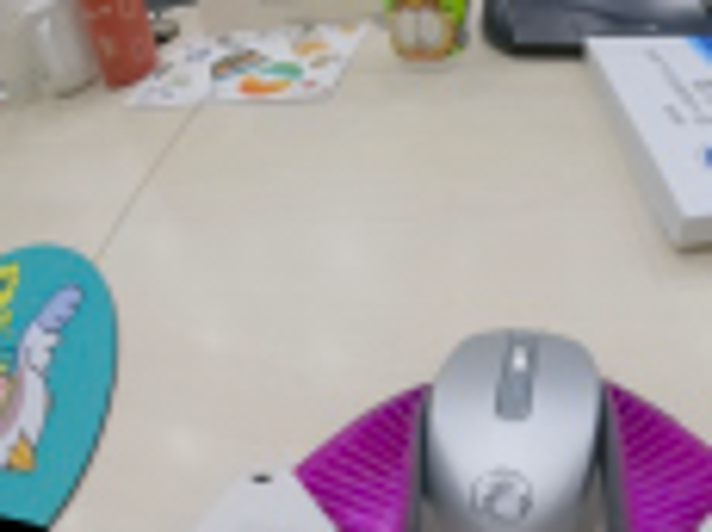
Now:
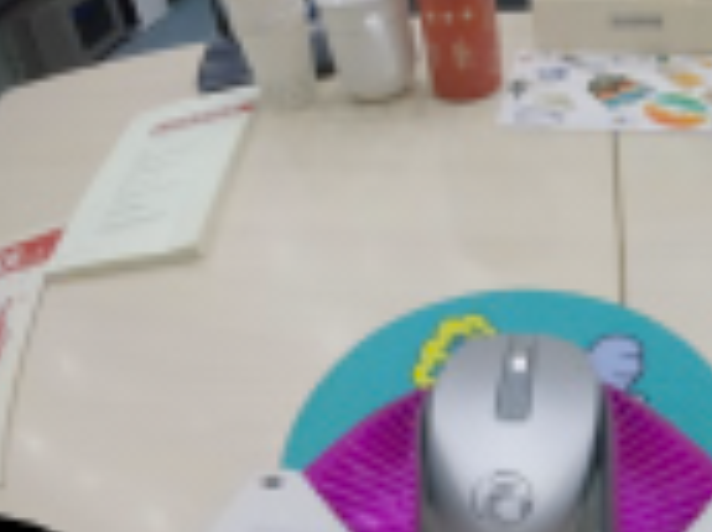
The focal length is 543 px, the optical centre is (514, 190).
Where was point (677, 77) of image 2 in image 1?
[302, 45]
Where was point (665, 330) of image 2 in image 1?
[101, 286]
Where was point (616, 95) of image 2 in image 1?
[229, 70]
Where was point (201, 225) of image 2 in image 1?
out of view
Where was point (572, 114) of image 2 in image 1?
[181, 91]
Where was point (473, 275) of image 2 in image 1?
[32, 233]
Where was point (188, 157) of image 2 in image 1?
out of view
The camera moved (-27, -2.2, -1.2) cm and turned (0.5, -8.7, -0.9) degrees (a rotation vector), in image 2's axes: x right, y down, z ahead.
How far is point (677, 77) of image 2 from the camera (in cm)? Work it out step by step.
Match in image 1: (302, 45)
Lens distortion: too large to triangulate
Estimated depth ≈ 48.8 cm
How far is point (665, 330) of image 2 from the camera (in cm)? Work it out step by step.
Match in image 1: (101, 286)
Lens distortion: too large to triangulate
Estimated depth ≈ 27.2 cm
